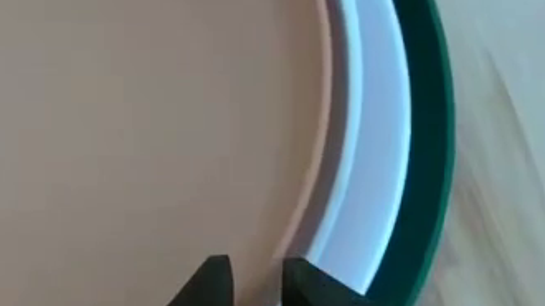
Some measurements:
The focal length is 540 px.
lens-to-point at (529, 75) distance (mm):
230
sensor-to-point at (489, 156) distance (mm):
221
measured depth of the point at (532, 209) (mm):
220
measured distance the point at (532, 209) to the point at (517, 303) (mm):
37
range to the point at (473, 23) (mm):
230
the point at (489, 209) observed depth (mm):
217
